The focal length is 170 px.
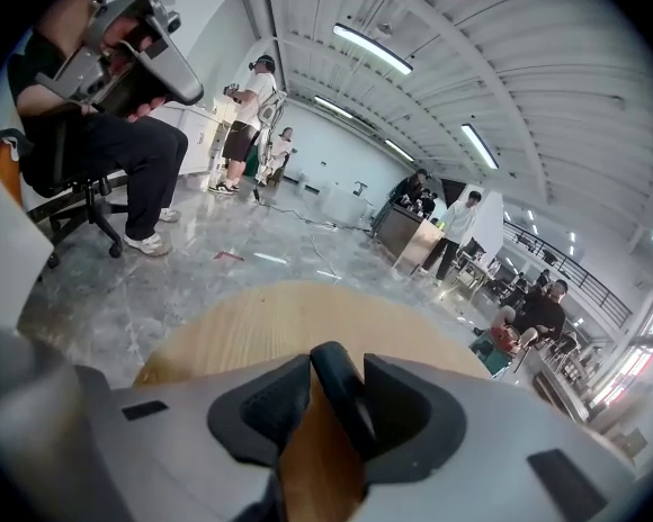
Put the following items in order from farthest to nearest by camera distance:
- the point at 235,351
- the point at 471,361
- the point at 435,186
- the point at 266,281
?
the point at 435,186
the point at 266,281
the point at 471,361
the point at 235,351

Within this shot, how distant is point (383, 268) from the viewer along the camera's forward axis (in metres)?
1.983

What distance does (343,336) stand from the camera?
17.2 centimetres

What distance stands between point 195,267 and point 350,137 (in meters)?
5.528

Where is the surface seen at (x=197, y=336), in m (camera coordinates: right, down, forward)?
(-0.097, 0.055, 0.103)

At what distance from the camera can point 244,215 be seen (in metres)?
1.537

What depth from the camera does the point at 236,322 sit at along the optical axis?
0.132 m

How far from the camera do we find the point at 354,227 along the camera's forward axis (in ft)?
10.701

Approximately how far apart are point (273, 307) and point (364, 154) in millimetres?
5776

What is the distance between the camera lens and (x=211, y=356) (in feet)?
0.318

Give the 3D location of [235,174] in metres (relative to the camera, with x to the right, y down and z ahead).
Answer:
(-1.155, -1.107, 1.929)

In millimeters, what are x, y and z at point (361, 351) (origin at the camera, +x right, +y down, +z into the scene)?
(37, 96, 164)

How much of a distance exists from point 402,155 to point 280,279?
571.0 cm

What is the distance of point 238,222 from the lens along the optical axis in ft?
4.460

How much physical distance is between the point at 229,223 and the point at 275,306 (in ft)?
4.486

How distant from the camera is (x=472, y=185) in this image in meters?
3.809

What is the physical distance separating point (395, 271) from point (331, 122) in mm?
4904

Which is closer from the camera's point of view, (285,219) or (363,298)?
(363,298)

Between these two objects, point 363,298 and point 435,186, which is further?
point 435,186

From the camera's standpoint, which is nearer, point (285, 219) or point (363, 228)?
point (285, 219)

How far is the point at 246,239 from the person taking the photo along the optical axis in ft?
3.874

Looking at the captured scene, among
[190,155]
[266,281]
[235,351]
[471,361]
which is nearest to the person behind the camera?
[235,351]

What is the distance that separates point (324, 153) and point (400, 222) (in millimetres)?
3804
